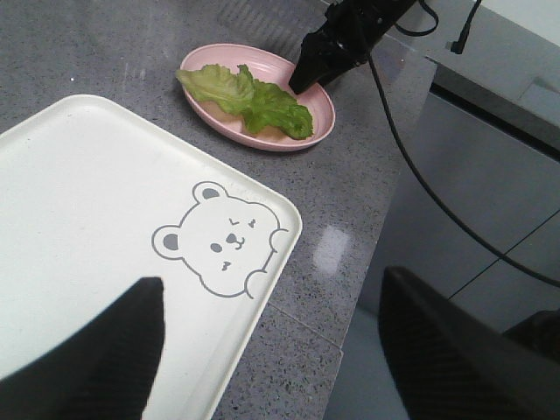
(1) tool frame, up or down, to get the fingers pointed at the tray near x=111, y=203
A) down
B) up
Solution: A) down
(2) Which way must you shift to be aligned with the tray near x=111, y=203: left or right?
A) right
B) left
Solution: B) left
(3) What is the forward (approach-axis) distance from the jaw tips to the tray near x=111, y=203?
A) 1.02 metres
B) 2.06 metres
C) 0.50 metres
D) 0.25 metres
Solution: D) 0.25 metres
